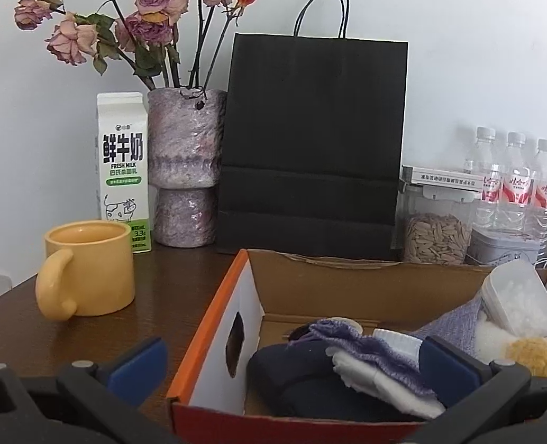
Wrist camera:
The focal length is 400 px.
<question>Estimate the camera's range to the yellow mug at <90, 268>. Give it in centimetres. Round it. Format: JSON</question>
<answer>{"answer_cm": 35}</answer>
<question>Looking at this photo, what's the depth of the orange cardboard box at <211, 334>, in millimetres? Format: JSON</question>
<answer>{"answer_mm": 214}</answer>
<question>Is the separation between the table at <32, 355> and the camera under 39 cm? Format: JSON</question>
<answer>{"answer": true}</answer>
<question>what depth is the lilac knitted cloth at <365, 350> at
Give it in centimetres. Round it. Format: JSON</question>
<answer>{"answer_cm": 20}</answer>
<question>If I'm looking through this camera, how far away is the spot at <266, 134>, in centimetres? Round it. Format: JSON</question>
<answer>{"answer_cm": 55}</answer>
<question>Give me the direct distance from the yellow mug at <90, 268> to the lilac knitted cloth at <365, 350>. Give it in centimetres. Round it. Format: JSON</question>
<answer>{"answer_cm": 27}</answer>
